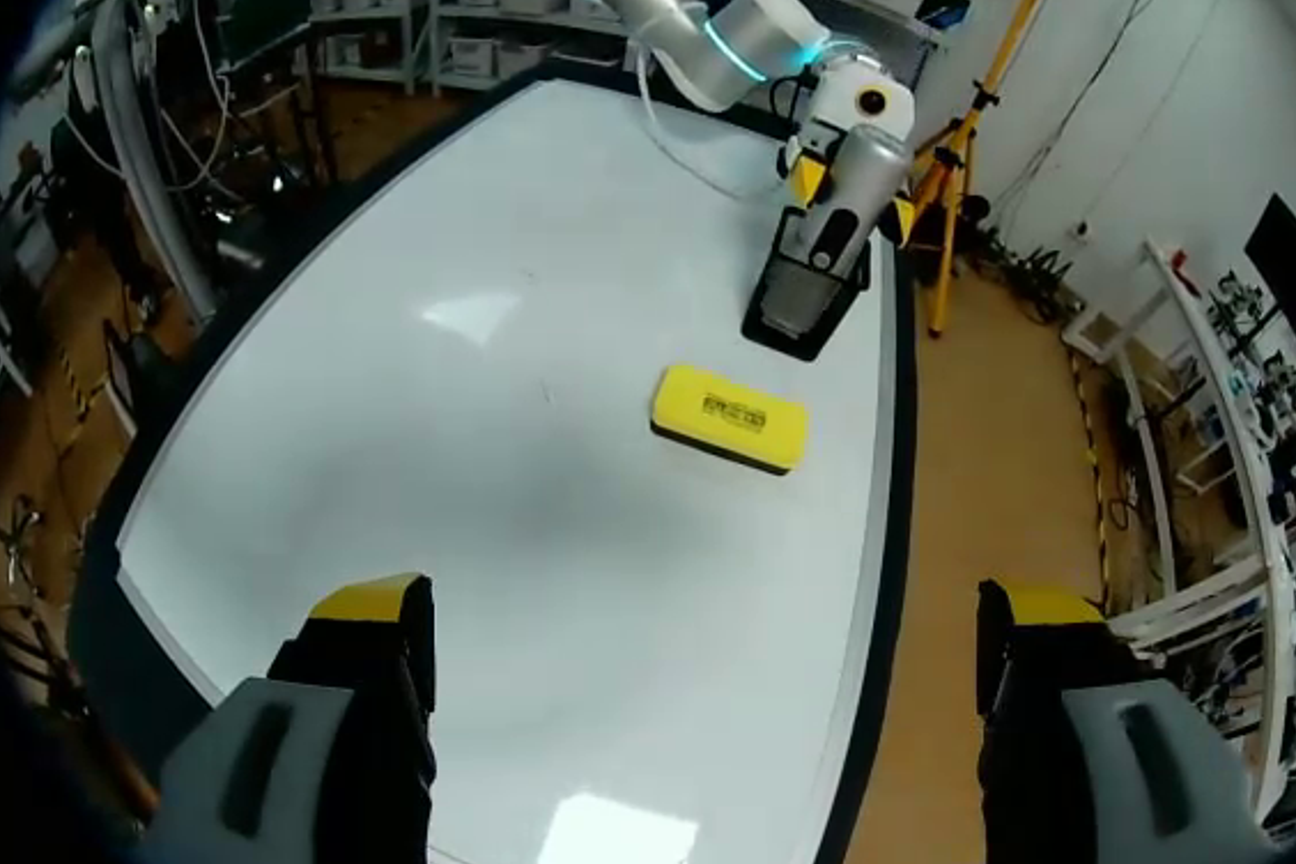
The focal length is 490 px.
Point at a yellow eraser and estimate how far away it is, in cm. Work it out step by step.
Pixel: (743, 423)
Opposite edges: (656, 393), (803, 444)
Apparent size = √((803 - 656)² + (444 - 393)²) = 156 px
Actual size ≈ 11.0 cm
Depth = focal length · actual size / apparent size = 490 · 11.0 / 156 = 34.6 cm
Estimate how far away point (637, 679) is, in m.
0.24
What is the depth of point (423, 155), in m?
0.48
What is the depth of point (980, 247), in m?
2.13
